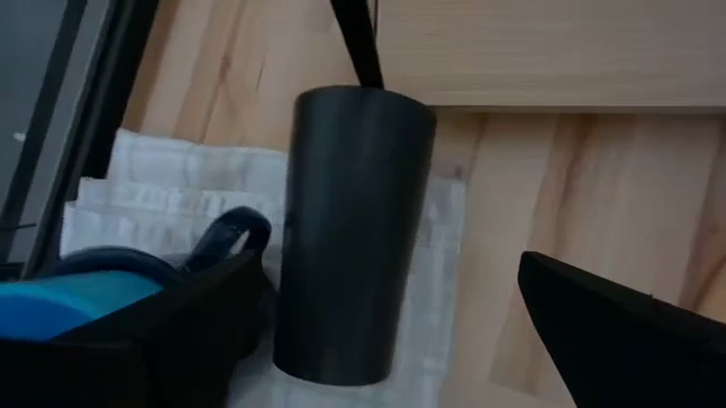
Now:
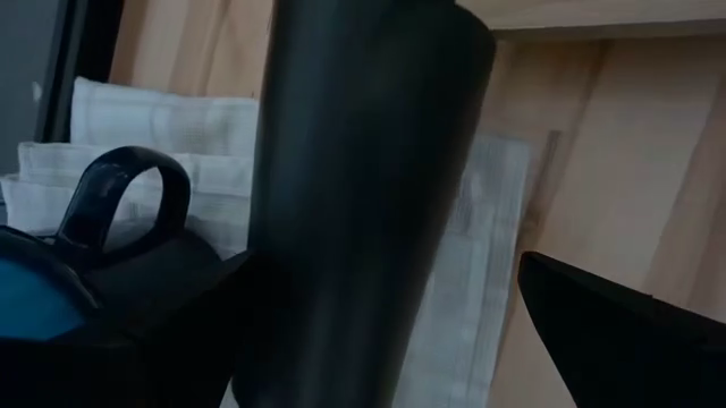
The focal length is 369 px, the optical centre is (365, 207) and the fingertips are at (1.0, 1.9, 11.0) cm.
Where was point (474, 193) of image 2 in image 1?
[433, 216]
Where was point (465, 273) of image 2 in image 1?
[430, 274]
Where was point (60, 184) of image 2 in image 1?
[110, 212]
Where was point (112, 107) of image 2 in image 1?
[152, 153]
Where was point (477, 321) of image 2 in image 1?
[440, 309]
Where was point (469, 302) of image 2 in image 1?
[434, 295]
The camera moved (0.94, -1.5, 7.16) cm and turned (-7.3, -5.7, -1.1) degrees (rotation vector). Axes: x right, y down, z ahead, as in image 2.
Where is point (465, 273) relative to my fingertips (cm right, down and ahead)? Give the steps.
Match in image 1: (430, 274)
Lens distortion: small
With the camera's turn undone = (430, 274) rotated by (7.3, 5.7, 1.1) degrees = (467, 229)
Parallax in y = 229 - 273 = -44 px
Pixels from centre = 229 - 207 = 22 px
Depth = (focal length * move down - pixels from centre * move ahead) / parallax = (369 * (-1.5) - 22 * 7.16) / (-44) = (-553.5 - 157.52) / (-44) = -711.02 / (-44) = 16.2 cm
Right of the camera = (x - centre x) * depth / focal length = (465 - 365) * 16.2 / 369 = 4.4 cm
Down from the camera = (y - centre y) * depth / focal length = (273 - 207) * 16.2 / 369 = 2.9 cm
Offset = (right, down, depth) - fingertips = (4.4, 2.9, 16.2) - (1.0, 1.9, 11.0) = (3.4, 1.0, 5.2) cm
Between the fingers? no
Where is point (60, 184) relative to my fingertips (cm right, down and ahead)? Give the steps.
Match in image 1: (110, 212)
Lens distortion: small
With the camera's turn undone = (110, 212) rotated by (7.3, 5.7, 1.1) degrees = (160, 162)
Parallax in x = 160 - 60 = 100 px
Pixels from centre = 160 - 365 = -205 px
Depth = (focal length * move right - pixels from centre * move ahead) / parallax = (369 * 0.94 - (-205) * 7.16) / 100 = (346.86 - (-1467.8)) / 100 = 1814.66 / 100 = 18.1 cm
Right of the camera ~ -15.2 cm
Down from the camera ~ -1.2 cm
Offset = (right, down, depth) - fingertips = (-15.2, -1.2, 18.1) - (1.0, 1.9, 11.0) = (-16.2, -3.1, 7.1) cm
Between the fingers? no
